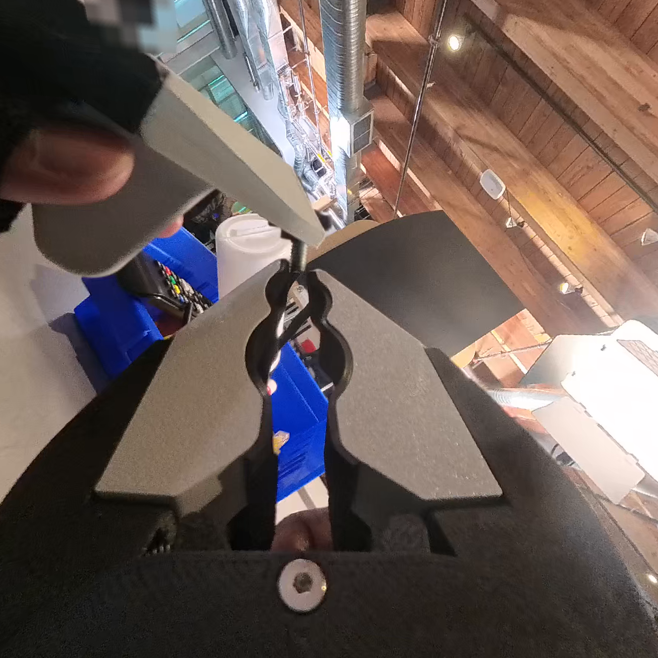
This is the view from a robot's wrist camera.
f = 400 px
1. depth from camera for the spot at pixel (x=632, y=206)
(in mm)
around 3100 mm
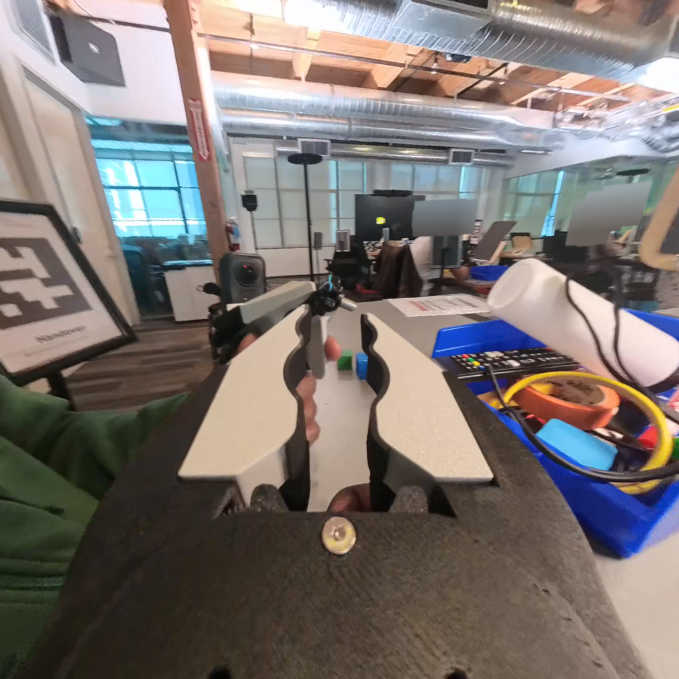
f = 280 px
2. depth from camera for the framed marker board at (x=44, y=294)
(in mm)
around 521 mm
